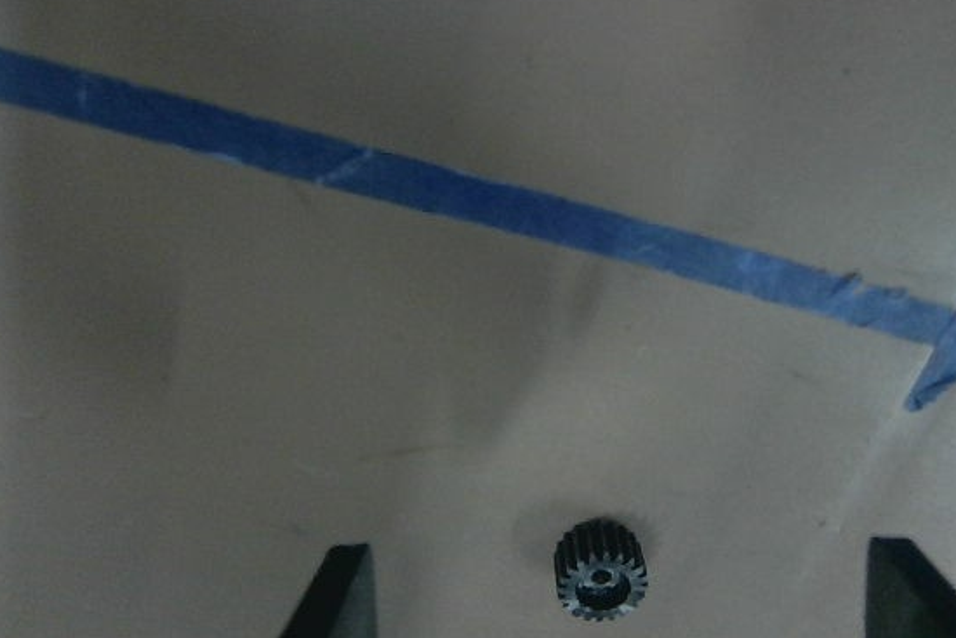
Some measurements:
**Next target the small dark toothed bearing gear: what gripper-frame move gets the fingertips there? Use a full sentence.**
In gripper coordinates, the offset from the fingertips to the small dark toothed bearing gear is 0.1 inches left, 0.5 inches down and 1.0 inches forward.

